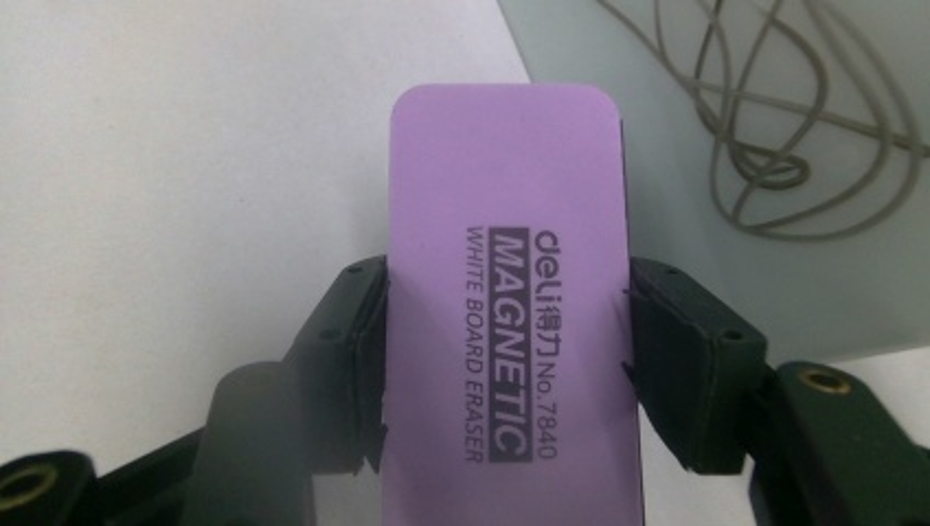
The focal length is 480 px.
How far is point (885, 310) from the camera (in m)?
0.093
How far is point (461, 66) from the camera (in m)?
0.174
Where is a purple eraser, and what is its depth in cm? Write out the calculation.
Location: (512, 446)
Endpoints: (389, 305), (626, 305)
Span in the image = 626 - 389 = 237 px
Real span: about 4.1 cm
Depth = focal length * real span / span in the image = 480 * 4.1 / 237 = 8.3 cm
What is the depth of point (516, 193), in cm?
8.6
